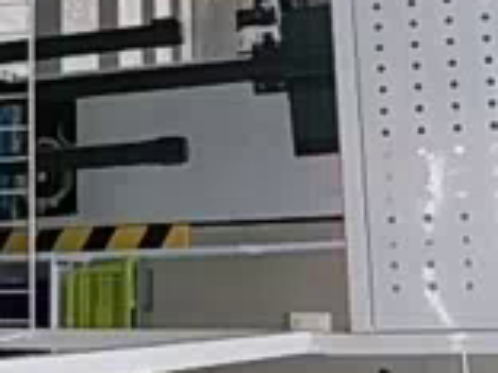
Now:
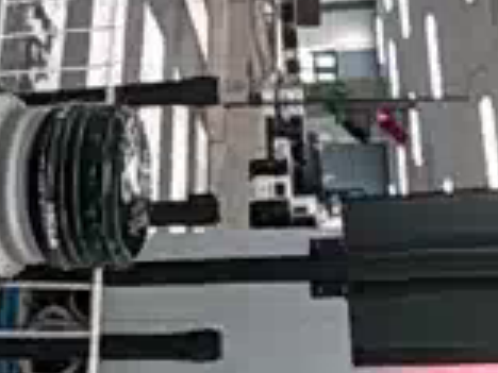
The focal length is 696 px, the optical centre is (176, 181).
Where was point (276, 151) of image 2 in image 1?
[263, 0]
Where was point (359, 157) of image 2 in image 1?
hidden
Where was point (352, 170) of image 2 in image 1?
hidden
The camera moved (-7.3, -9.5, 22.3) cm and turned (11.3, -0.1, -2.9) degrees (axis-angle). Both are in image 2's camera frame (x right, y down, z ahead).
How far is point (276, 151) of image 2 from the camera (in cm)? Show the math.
Same point in image 1: (263, 0)
Lens distortion: small
With the camera's turn undone = (263, 0) rotated by (-11.3, 0.1, 2.9) degrees = (267, 146)
Parallax in x = 267 - 276 = -9 px, too small to triangulate
Depth by eye ≈ 902.6 cm
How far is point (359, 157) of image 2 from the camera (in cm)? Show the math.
Same point in image 1: hidden, so can't triangulate
Depth by eye ≈ 944.6 cm
